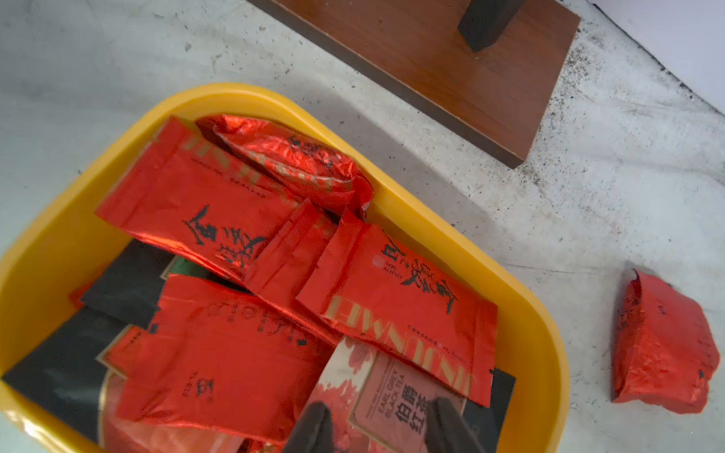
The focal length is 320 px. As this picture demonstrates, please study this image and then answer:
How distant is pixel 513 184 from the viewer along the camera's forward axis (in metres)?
0.252

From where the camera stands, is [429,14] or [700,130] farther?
[700,130]

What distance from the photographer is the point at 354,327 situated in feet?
0.468

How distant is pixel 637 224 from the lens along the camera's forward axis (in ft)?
0.860

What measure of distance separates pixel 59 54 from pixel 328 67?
6.86 inches

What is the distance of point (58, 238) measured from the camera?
146 millimetres

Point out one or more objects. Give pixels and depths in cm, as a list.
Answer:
- box [543, 351]: 16.6 cm

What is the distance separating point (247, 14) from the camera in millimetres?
249

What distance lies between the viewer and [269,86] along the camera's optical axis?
0.239 metres

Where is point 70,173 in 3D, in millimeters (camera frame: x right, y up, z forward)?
(-179, 30, 206)

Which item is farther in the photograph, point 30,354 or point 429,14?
point 429,14

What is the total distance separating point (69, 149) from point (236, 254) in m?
0.150

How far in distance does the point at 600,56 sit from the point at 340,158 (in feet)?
0.963

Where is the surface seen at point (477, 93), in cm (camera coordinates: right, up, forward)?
(8.9, 9.5, 24.5)

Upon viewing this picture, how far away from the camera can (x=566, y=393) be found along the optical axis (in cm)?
15.5

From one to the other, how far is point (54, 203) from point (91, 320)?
0.158 feet

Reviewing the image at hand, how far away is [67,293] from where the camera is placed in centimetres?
15.5

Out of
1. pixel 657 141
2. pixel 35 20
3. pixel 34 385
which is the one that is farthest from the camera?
pixel 657 141
